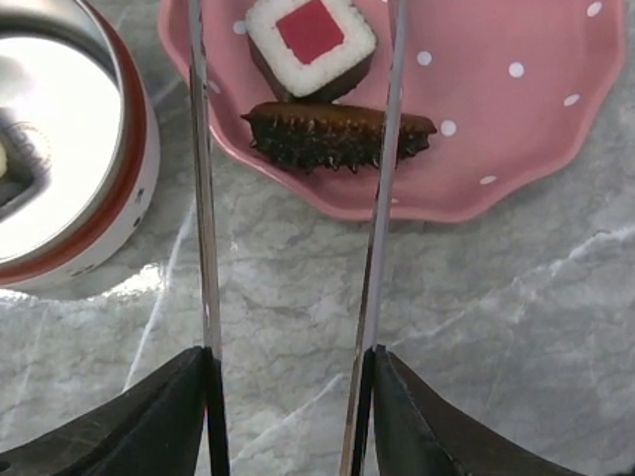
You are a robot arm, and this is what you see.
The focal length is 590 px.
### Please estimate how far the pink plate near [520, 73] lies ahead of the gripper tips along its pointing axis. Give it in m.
0.156 metres

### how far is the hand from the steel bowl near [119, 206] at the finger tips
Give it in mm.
98 millimetres

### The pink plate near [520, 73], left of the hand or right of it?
right

